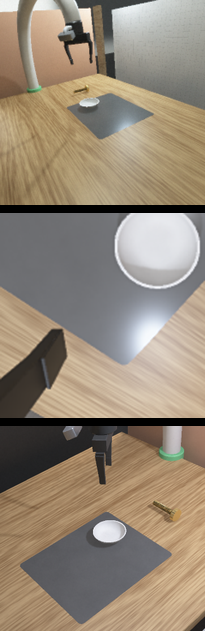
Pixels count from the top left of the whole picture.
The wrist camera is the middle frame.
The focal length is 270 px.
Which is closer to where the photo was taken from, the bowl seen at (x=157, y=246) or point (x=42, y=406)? bowl seen at (x=157, y=246)
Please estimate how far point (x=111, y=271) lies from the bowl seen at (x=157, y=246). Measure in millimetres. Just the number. 65
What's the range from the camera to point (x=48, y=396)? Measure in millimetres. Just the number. 452
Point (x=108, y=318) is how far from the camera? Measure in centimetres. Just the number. 36.0
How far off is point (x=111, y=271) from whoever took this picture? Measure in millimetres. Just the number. 327
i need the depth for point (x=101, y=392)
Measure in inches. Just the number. 16.7
